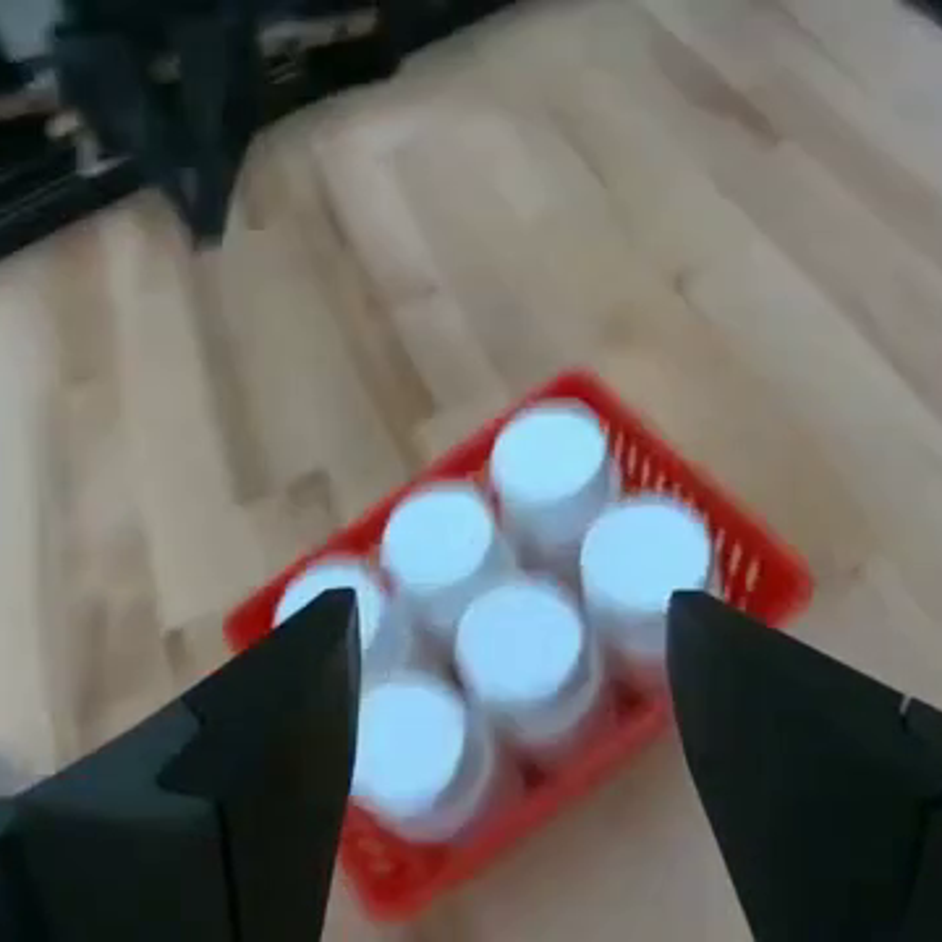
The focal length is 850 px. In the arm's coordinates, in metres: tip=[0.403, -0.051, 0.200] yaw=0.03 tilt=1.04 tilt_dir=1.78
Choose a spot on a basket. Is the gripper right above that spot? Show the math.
Basket: at (399, 872)
Going straight down, the gripper lands at: (666, 930)
Error right in the picture ≈ -0.068 m
Error up in the picture ≈ 0.008 m
Picture right, in the arm's axes = (cos(yaw), sin(yaw)) = (cos(0.03), sin(0.03)) = (1.000, 0.030)
Picture up, in the arm's axes = (-sin(yaw), cos(yaw)) = (-0.030, 1.000)
Move = error right × picture right + error up × picture up = -0.068 × (1.000, 0.030) + 0.008 × (-0.030, 1.000) = (-0.068, 0.006) m
Target = tip + move = (0.403, -0.051) + (-0.068, 0.006) = (0.335, -0.045) m
Length of the move = √((-0.068)² + 0.006²) = 0.068 m
Lined up (within 0.02 m)? 0.068 ≥ 0.02, so no
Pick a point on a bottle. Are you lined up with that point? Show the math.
Bottle: at (550, 715)
Going straight down, the gripper lands at: (666, 930)
Error right in the picture ≈ -0.018 m
Error up in the picture ≈ 0.041 m
Picture right, in the arm's axes = (cos(yaw), sin(yaw)) = (cos(0.03), sin(0.03)) = (1.000, 0.030)
Picture up, in the arm's axes = (-sin(yaw), cos(yaw)) = (-0.030, 1.000)
Move = error right × picture right + error up × picture up = -0.018 × (1.000, 0.030) + 0.041 × (-0.030, 1.000) = (-0.019, 0.040) m
Target = tip + move = (0.403, -0.051) + (-0.019, 0.040) = (0.384, -0.011) m
Length of the move = √((-0.019)² + 0.040²) = 0.044 m
Lined up (within 0.02 m)? 0.044 ≥ 0.02, so no
